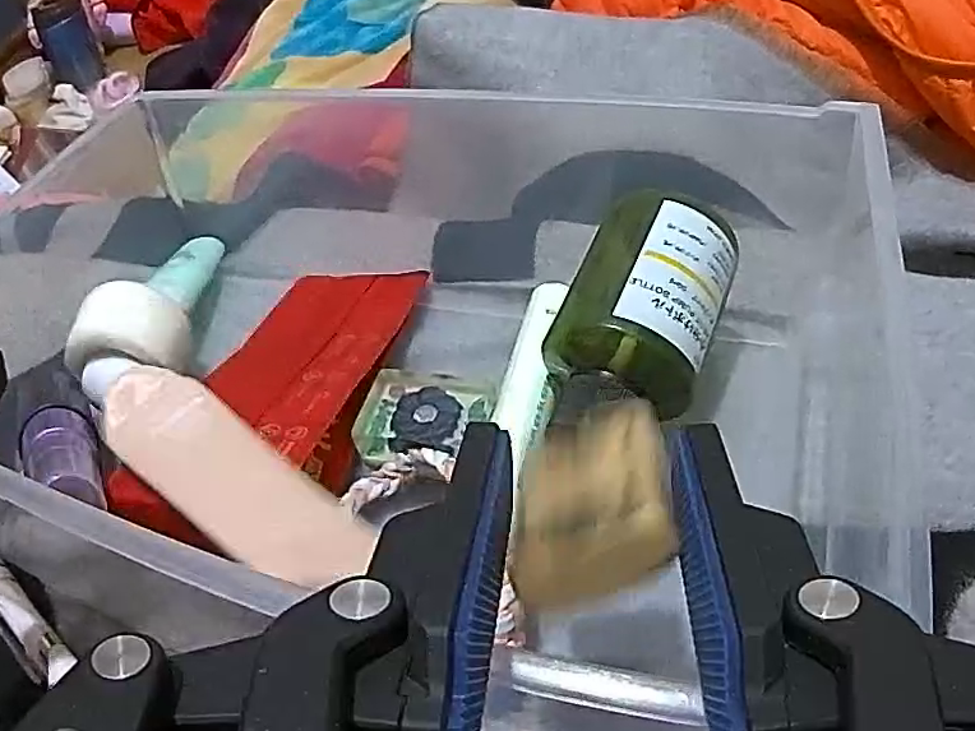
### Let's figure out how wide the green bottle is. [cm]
3.9 cm.

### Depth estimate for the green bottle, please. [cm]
19.3 cm.

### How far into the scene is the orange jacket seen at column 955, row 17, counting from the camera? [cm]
38.3 cm.

